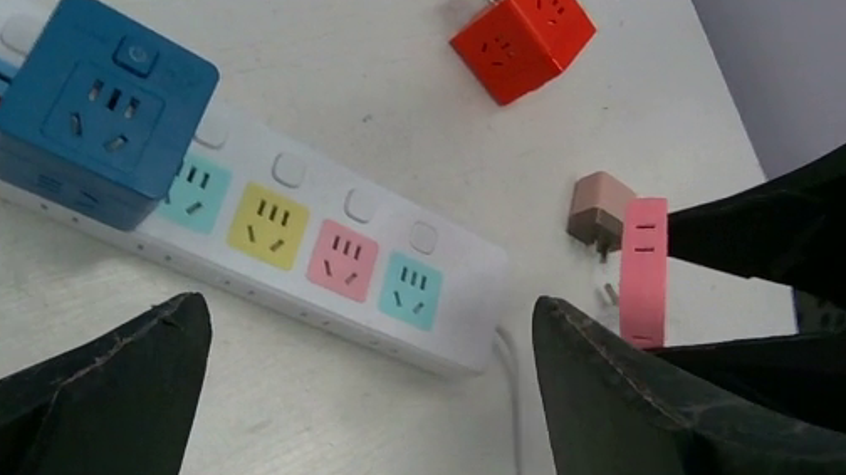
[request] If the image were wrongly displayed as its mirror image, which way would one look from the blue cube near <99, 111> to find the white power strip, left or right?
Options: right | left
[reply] left
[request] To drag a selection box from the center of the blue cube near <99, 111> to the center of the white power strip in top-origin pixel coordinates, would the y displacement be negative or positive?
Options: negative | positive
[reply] positive
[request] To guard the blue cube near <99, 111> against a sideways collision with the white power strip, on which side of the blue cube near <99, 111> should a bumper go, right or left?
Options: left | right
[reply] right
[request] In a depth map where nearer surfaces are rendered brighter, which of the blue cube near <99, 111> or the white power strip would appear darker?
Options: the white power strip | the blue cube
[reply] the white power strip
